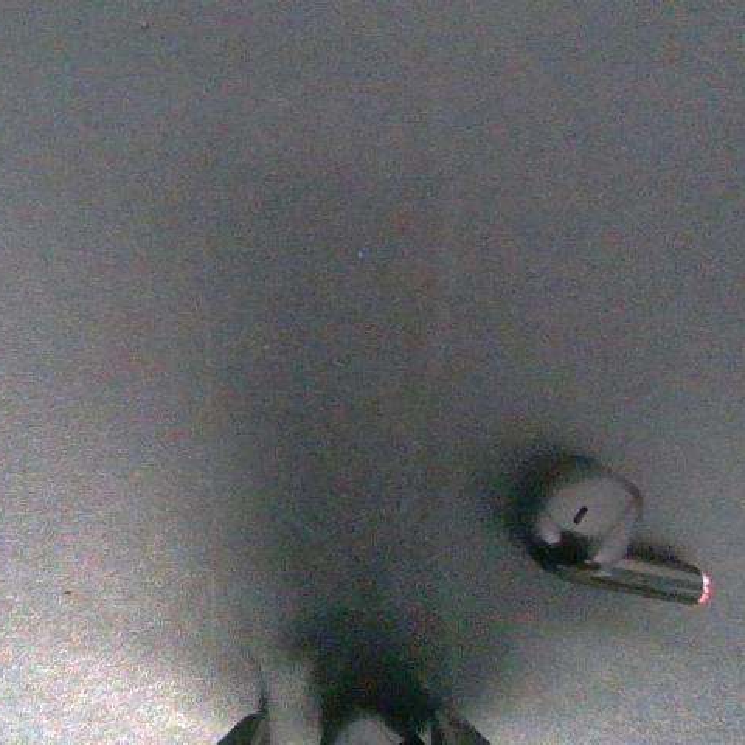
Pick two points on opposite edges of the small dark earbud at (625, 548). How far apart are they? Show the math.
Physical span ≈ 3.2 cm
Endpoints: (538, 495), (707, 598)
Apparent span = sqrt((707 - 538)^2 + (598 - 495)^2) = 198 px
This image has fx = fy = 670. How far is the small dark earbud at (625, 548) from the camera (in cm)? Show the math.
Depth = focal length * physical span / apparent span = 670 * 3.2 / 198 = 10.8 cm
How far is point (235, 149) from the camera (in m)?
0.103
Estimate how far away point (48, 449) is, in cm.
10.7
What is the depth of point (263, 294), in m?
0.104
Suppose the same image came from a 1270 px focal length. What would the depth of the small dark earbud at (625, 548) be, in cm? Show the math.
Depth = focal length * physical span / apparent span = 1270 * 3.2 / 198 = 20.5 cm
